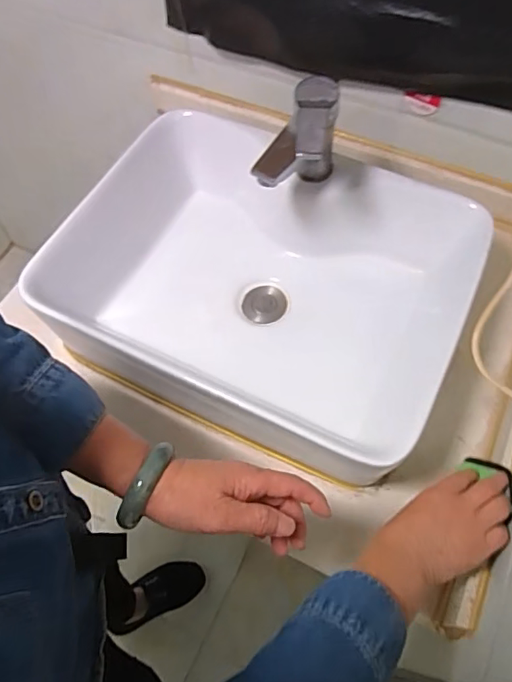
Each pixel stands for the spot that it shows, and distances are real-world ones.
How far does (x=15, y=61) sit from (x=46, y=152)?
0.291 metres

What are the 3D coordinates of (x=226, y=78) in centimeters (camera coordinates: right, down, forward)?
(-4.6, -41.3, 83.3)

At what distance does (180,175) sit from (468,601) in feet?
2.147

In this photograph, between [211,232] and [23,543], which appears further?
[211,232]

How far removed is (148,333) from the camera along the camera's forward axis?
0.703 m

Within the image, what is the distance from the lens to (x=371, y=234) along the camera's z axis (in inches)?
28.04

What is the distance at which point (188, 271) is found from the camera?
0.746 metres

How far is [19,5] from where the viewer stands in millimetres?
1087

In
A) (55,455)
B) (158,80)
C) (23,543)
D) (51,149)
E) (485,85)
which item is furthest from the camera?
(51,149)

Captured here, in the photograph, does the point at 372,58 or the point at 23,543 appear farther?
the point at 372,58

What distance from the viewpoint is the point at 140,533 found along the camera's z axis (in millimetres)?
1309

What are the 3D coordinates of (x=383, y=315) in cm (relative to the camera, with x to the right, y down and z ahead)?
(16.7, -3.3, 69.4)

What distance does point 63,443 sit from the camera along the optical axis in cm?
37.1

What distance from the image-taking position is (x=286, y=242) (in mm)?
749

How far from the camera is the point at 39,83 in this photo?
1.304 meters

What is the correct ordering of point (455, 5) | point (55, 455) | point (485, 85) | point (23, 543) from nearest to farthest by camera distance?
point (23, 543) < point (55, 455) < point (455, 5) < point (485, 85)

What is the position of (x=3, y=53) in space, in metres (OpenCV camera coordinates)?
(-0.585, -0.667, 1.226)

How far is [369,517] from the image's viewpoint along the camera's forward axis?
1.958ft

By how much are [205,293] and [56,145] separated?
40.08 inches

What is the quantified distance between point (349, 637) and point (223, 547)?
0.982 metres

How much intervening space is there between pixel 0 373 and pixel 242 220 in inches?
18.59

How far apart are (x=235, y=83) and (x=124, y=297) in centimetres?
39.0

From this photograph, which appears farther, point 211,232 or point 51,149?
point 51,149
